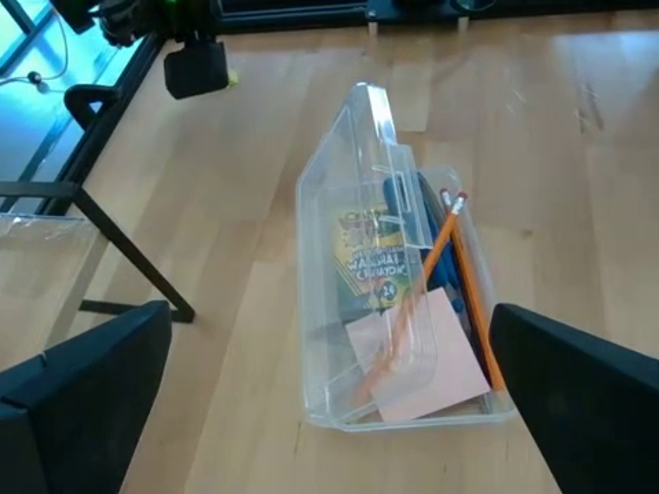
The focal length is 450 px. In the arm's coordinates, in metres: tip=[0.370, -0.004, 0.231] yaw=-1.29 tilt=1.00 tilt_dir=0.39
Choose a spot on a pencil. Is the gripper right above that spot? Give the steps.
Pencil: at (464, 259)
Spot straight below the gripper: (367, 489)
Gap right in the image ≈ 0.096 m
Gap up in the image ≈ 0.163 m
Image right, in the arm's axes = (cos(yaw), sin(yaw)) = (cos(-1.29), sin(-1.29)) = (0.277, -0.961)
Image up, in the arm's axes = (-sin(yaw), cos(yaw)) = (0.961, 0.277)
Move = gap right × image right + gap up × image up = 0.096 × (0.277, -0.961) + 0.163 × (0.961, 0.277) = (0.183, -0.047) m
New position = tip + move = (0.370, -0.004) + (0.183, -0.047) = (0.553, -0.051) m
Distance to move = √(0.183² + (-0.047)²) = 0.189 m
Lined up (within 0.02 m)? 0.189 ≥ 0.02, so no
